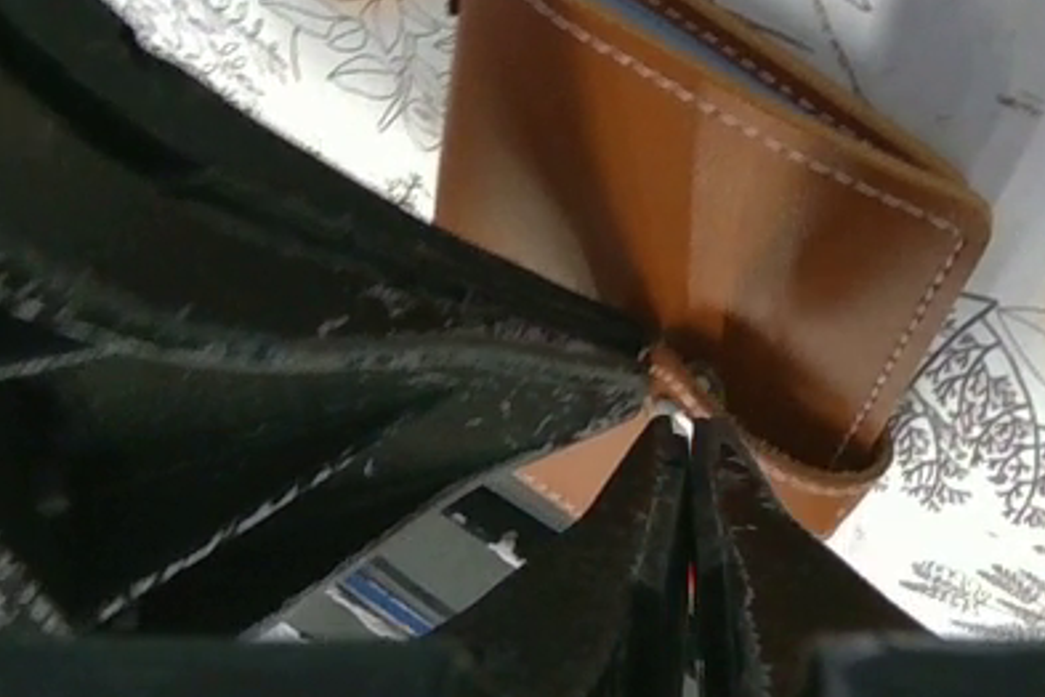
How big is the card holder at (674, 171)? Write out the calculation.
True size ≈ 7.6 cm
Edges: (458, 31), (914, 372)
Size in pixels = sqrt((914 - 458)^2 + (372 - 31)^2) = 569 px
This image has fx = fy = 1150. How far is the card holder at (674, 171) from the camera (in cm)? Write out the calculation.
Depth = focal length * true size / size in pixels = 1150 * 7.6 / 569 = 15.4 cm
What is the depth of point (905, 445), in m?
0.17
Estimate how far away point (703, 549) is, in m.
0.10
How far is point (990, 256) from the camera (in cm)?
14.7
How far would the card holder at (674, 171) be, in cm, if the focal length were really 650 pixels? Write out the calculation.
Depth = focal length * true size / size in pixels = 650 * 7.6 / 569 = 8.7 cm
